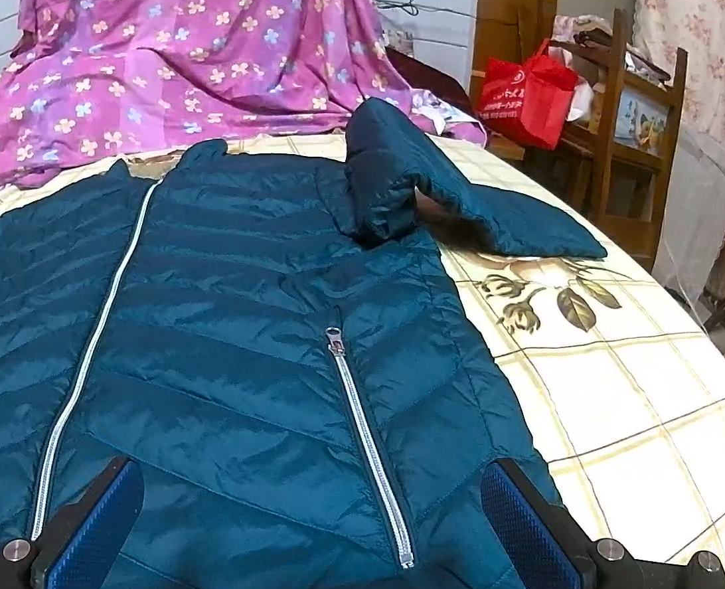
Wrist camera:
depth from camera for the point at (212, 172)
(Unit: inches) 20.2 inches
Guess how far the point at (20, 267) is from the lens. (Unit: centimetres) 32.4 centimetres
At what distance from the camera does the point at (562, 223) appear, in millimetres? 504 millimetres
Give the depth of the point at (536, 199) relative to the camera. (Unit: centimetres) 53.8 centimetres
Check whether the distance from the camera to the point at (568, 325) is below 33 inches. Yes
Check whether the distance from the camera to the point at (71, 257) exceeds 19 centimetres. Yes
